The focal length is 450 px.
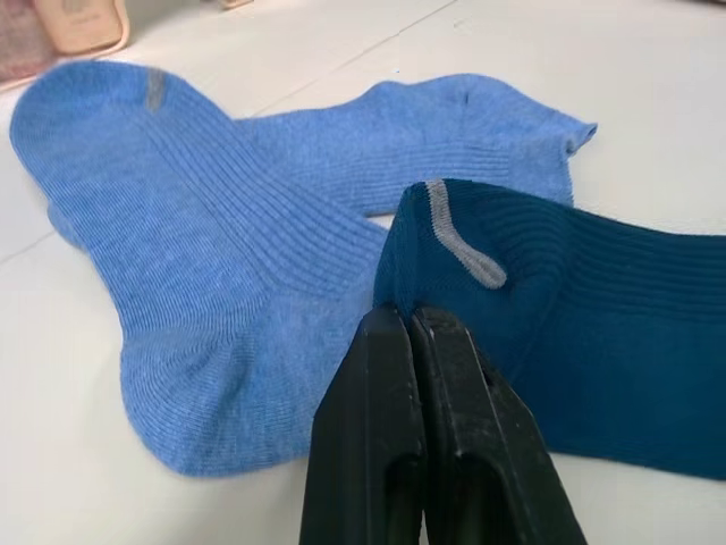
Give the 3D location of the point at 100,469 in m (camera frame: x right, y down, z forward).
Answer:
(-0.066, 0.049, 0.112)

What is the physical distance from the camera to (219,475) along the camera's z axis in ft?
0.35

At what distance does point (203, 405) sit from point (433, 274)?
6.8 centimetres

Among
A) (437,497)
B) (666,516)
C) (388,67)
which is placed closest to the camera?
(437,497)

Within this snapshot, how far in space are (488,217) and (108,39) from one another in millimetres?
276

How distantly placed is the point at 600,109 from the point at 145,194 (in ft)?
0.66

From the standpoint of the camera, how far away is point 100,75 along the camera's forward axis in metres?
0.21

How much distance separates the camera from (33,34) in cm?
25.0

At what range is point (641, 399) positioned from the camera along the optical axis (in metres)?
0.11

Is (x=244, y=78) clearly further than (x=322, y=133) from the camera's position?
Yes

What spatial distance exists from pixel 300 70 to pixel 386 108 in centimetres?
7.4

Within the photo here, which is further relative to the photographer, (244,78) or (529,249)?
(244,78)

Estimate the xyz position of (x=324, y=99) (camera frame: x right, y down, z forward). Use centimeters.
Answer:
(-1.9, -8.8, 22.7)

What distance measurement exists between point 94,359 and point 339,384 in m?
0.10

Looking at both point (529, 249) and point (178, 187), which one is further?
point (178, 187)

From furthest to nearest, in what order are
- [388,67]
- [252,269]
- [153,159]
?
[388,67] → [153,159] → [252,269]

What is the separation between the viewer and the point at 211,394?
0.12 metres

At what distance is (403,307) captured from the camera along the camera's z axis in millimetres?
94

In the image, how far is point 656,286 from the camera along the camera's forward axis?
0.13 m

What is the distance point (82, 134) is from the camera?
0.619 feet

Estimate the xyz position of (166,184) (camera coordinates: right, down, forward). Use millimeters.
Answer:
(-75, -34, 172)

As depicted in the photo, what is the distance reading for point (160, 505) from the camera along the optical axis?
0.11m
